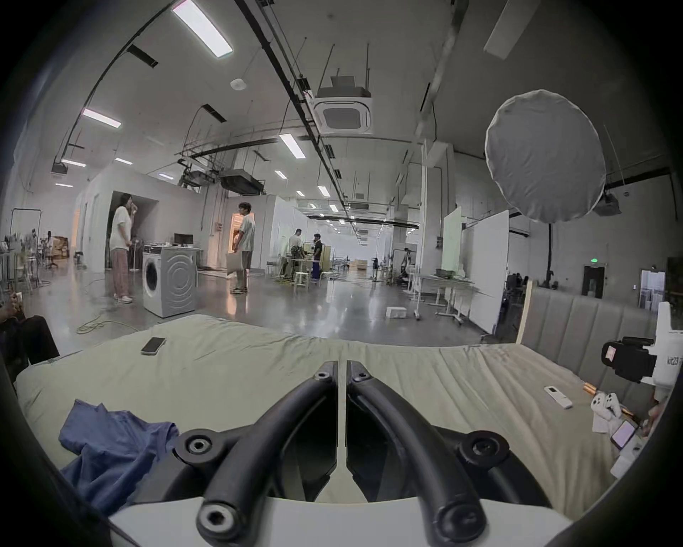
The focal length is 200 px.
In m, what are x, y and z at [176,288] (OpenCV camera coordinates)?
(-1.982, 0.168, 1.903)

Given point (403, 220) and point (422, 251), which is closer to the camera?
point (422, 251)

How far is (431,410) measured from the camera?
44.7 centimetres

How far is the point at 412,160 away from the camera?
5.957 metres

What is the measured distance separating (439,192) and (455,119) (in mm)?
2337

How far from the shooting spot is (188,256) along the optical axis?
2048mm

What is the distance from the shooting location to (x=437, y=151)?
11.571ft

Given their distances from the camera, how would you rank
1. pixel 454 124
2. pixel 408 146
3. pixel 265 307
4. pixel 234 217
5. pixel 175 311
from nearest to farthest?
1. pixel 175 311
2. pixel 265 307
3. pixel 454 124
4. pixel 408 146
5. pixel 234 217

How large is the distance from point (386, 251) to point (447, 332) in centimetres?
498.7

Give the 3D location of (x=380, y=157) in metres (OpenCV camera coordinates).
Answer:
(1.353, -4.092, 6.309)

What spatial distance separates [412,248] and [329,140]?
189.29 inches

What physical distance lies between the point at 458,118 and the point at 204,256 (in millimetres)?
8890

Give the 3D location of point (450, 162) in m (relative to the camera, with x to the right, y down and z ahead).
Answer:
(3.521, -3.624, 5.330)

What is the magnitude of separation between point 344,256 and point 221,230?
485.5 cm

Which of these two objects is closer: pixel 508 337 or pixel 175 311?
pixel 175 311

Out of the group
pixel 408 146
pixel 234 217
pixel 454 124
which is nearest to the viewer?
pixel 454 124

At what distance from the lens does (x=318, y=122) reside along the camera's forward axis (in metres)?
2.919

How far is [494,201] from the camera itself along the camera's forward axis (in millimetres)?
5705

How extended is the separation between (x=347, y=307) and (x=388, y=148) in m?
5.408

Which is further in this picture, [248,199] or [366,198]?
[366,198]

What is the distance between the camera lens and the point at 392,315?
3.197 metres

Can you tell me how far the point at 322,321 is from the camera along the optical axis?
2.785m

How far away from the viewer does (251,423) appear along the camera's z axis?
13.92 inches
